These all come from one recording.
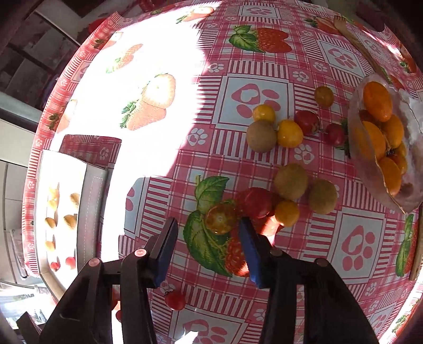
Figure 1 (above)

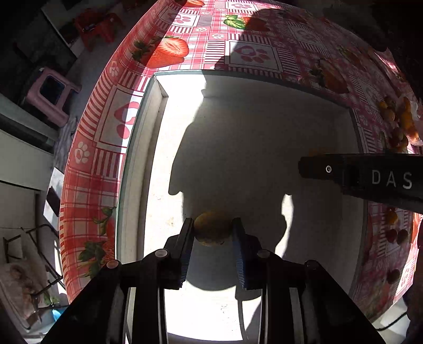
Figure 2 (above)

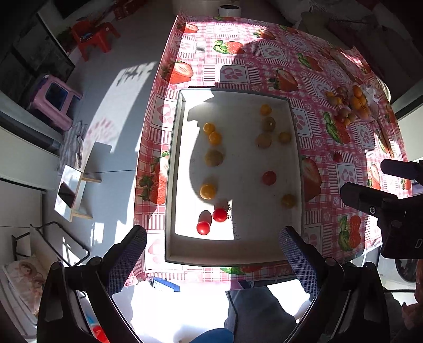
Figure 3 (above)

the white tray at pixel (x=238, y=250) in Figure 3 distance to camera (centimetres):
24.1
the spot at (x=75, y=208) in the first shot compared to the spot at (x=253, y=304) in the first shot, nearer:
spot at (x=253, y=304) in the first shot
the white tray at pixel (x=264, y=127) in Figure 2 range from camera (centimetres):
14.5
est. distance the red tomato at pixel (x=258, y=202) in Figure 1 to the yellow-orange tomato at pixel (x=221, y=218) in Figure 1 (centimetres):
2.8
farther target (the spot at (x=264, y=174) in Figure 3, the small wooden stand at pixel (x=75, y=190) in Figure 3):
small wooden stand at pixel (x=75, y=190) in Figure 3
